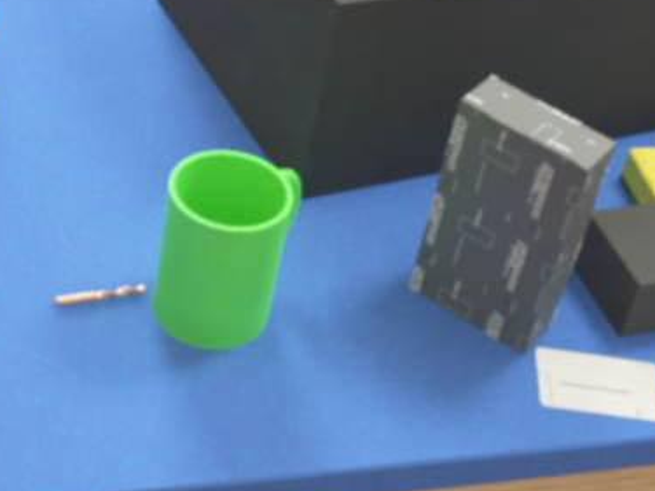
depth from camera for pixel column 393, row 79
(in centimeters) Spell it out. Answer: One hundred seventeen centimetres.
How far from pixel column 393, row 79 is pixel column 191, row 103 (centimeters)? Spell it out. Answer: Eighteen centimetres.
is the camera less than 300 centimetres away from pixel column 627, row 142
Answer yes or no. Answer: Yes.
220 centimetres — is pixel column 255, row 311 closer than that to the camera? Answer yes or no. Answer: Yes.
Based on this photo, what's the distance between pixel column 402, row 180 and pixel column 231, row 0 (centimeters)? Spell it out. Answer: Eighteen centimetres.
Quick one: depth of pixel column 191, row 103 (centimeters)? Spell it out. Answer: One hundred twenty-seven centimetres.
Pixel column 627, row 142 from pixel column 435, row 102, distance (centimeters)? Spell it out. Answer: Twenty-one centimetres.
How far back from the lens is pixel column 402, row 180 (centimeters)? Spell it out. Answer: One hundred twenty-four centimetres.
